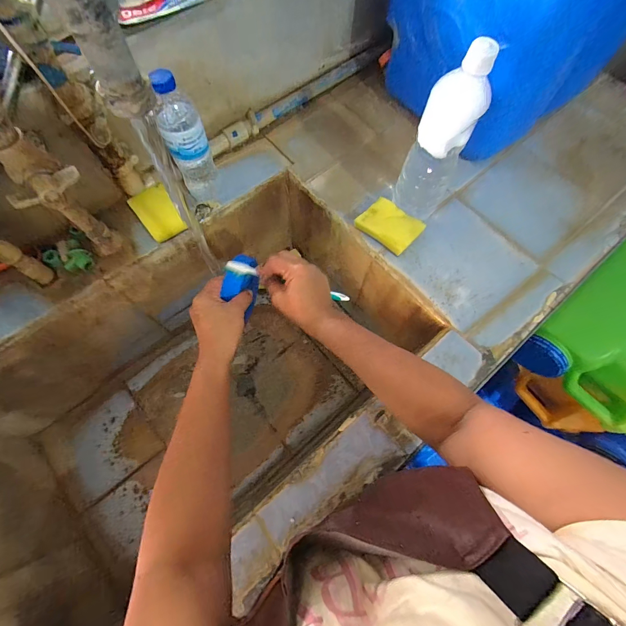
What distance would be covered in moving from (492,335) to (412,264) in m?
0.170

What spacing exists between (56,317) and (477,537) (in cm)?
62.1

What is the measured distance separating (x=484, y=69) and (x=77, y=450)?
3.087ft

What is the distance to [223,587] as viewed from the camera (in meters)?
0.276

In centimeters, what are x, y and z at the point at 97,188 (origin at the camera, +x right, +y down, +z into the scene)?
(-35.9, -20.7, 53.1)

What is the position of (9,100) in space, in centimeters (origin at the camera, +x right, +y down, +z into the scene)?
(-36.2, -25.3, 38.0)

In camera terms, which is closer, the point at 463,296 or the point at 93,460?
the point at 463,296

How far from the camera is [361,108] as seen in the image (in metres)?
0.678

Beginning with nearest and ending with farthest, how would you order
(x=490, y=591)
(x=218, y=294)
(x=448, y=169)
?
(x=490, y=591) → (x=218, y=294) → (x=448, y=169)

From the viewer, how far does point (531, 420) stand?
83.0cm

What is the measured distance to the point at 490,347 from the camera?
49.6cm

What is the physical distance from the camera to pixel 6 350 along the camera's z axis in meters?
0.506

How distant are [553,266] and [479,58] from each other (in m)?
0.394

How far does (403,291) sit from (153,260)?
0.441 meters

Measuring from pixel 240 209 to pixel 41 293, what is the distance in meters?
0.357

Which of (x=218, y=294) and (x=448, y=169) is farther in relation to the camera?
(x=448, y=169)

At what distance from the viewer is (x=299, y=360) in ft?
2.549

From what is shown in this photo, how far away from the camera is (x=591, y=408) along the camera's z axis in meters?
0.651

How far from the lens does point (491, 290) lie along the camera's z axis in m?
0.533

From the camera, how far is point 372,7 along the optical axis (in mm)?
643

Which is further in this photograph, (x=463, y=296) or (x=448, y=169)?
(x=463, y=296)

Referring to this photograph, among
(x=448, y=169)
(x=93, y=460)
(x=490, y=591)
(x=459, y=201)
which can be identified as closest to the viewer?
(x=490, y=591)

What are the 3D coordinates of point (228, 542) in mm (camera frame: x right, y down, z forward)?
(-80, 216, 300)
